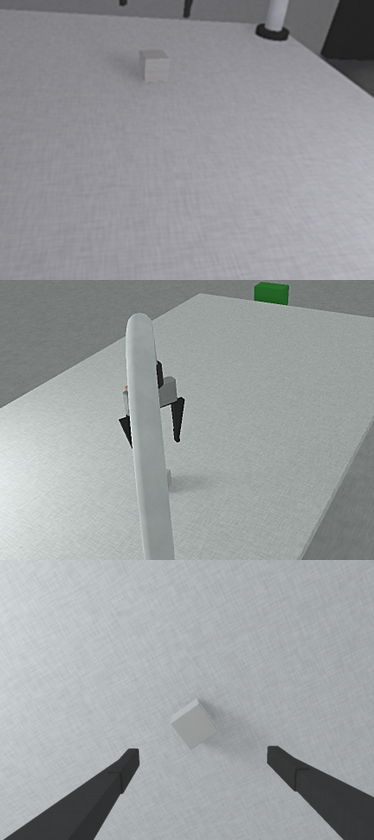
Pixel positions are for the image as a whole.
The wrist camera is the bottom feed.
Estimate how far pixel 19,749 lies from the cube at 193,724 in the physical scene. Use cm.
27.3
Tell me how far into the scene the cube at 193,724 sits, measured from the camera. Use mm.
199
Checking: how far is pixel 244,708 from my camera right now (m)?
0.239
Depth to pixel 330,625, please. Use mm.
222
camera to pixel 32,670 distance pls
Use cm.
23.3
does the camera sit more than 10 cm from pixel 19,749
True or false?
true
